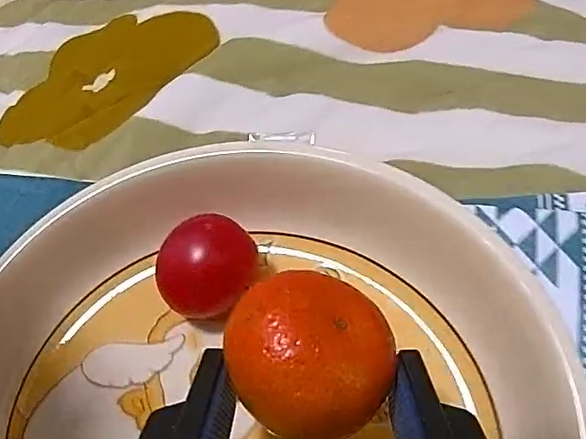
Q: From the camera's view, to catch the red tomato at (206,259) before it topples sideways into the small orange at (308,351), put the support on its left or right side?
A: Right.
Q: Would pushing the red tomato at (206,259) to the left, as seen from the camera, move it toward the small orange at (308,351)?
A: No.
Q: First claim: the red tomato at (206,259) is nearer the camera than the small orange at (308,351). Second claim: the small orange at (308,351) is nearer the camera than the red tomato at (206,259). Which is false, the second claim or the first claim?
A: The first claim.
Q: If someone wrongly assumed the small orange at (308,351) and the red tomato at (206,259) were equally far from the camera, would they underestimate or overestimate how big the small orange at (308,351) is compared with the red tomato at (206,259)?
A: Overestimate.
